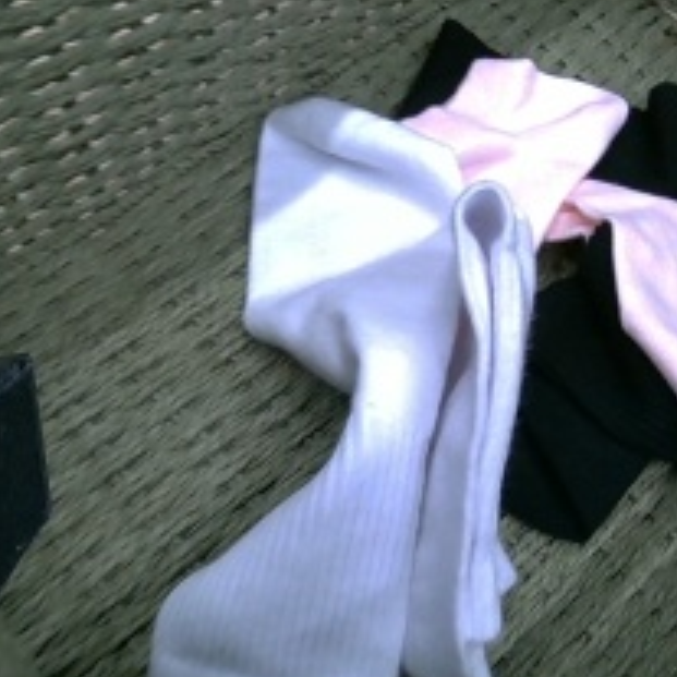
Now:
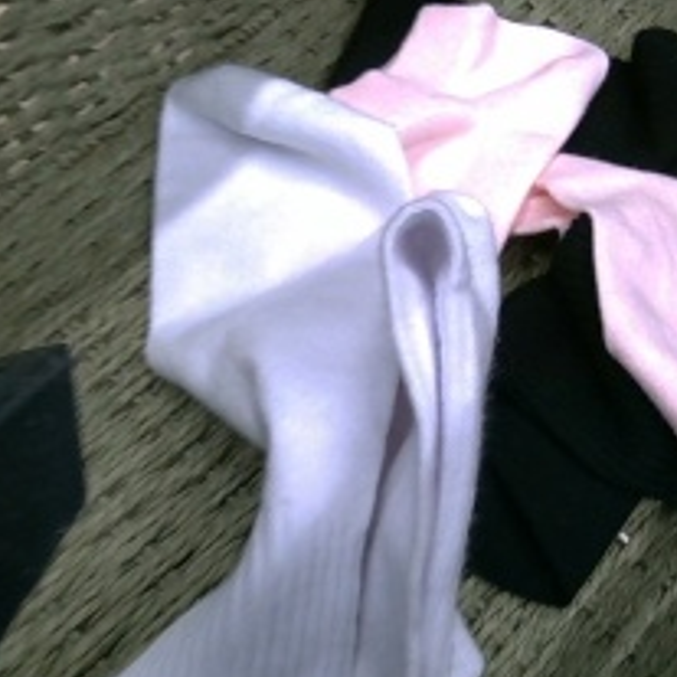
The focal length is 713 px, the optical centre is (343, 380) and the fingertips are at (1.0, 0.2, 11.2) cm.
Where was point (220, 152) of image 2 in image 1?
[308, 166]
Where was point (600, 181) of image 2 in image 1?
[619, 200]
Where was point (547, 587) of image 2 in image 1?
[570, 523]
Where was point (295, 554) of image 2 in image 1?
[378, 444]
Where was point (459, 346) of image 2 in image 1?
[508, 290]
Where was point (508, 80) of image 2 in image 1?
[545, 119]
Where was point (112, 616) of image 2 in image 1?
[209, 527]
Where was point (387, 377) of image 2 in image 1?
[449, 324]
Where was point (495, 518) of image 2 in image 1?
[526, 465]
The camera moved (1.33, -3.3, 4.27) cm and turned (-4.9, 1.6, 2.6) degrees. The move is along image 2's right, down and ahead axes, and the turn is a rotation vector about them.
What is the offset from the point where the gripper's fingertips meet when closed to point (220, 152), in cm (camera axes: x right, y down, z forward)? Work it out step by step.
In image 1: (308, 166)
Lens distortion: small
Corrected for the turn = (308, 166) rotated by (4.9, -1.6, -2.6) degrees = (275, 99)
Shift in x = 275 - 220 = 55 px
Pixels from centre = 275 - 343 = -68 px
Depth = (focal length * move right - pixels from centre * move ahead) / shift = (713 * 1.33 - (-68) * 4.27) / 55 = (948.29 - (-290.36)) / 55 = 1238.65 / 55 = 22.5 cm
Right of the camera = (x - centre x) * depth / focal length = (220 - 343) * 22.5 / 713 = -3.9 cm
Down from the camera = (y - centre y) * depth / focal length = (152 - 380) * 22.5 / 713 = -7.2 cm
Offset = (right, down, depth) - fingertips = (-3.9, -7.2, 22.5) - (1.0, 0.2, 11.2) = (-4.9, -7.4, 11.3) cm
Would the fingertips close on that exact spot? no
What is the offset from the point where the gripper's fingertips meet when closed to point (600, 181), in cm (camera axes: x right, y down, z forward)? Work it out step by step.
In image 1: (619, 200)
Lens distortion: small
Corrected for the turn = (619, 200) rotated by (4.9, -1.6, -2.6) degrees = (593, 124)
Shift in y = 124 - 181 = -57 px
Pixels from centre = 124 - 380 = -256 px
Depth = (focal length * move down - pixels from centre * move ahead) / shift = (713 * (-3.3) - (-256) * 4.27) / (-57) = (-2352.9 - (-1093.12)) / (-57) = -1259.78 / (-57) = 22.1 cm
Right of the camera = (x - centre x) * depth / focal length = (600 - 343) * 22.1 / 713 = 8.0 cm
Down from the camera = (y - centre y) * depth / focal length = (181 - 380) * 22.1 / 713 = -6.2 cm
Offset = (right, down, depth) - fingertips = (8.0, -6.2, 22.1) - (1.0, 0.2, 11.2) = (7.0, -6.4, 10.9) cm
Would the fingertips close on that exact spot? no
